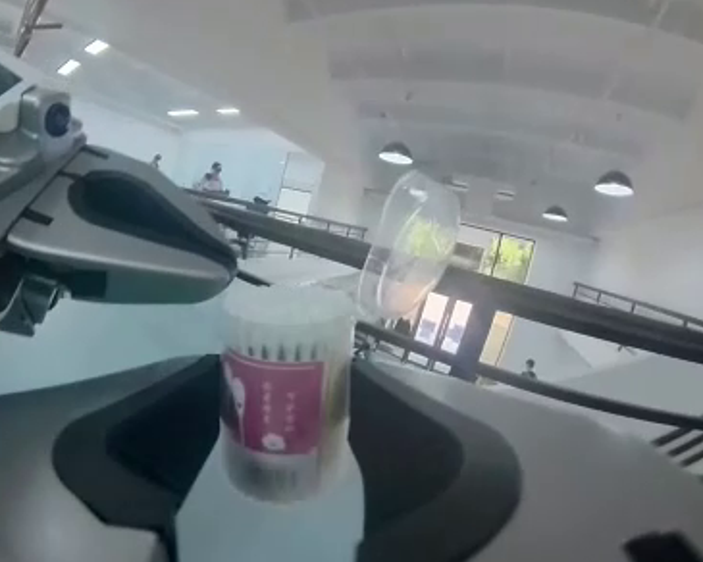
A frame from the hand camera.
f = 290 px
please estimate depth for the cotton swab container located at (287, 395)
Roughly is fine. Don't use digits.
Nine centimetres.

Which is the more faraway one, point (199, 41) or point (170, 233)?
Point (199, 41).

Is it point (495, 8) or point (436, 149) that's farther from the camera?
Point (436, 149).

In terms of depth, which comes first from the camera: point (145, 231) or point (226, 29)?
Point (145, 231).

